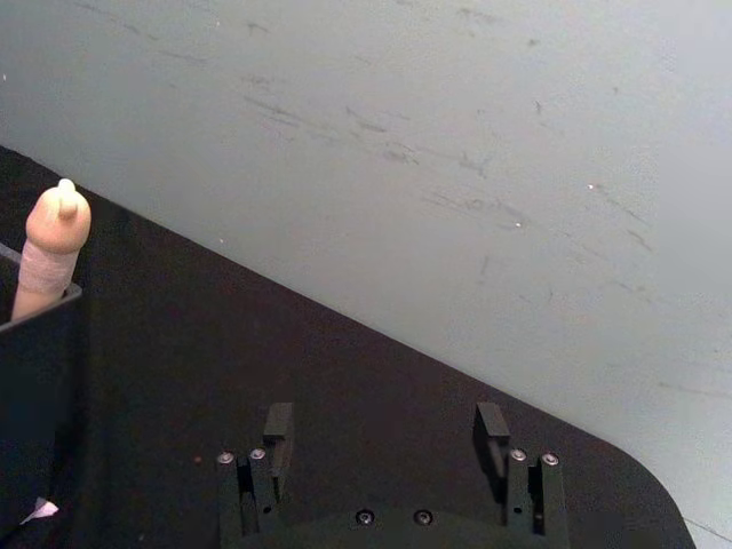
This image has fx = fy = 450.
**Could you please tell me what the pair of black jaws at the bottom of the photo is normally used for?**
They are normally used for gripping and picking up objects.

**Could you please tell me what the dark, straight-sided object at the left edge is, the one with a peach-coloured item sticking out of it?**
It looks like an open black box.

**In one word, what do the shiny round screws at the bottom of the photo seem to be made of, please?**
Metal

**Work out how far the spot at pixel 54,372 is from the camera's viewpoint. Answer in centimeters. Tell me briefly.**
About 17.1cm from the camera.

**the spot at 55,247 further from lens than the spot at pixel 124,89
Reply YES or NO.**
NO

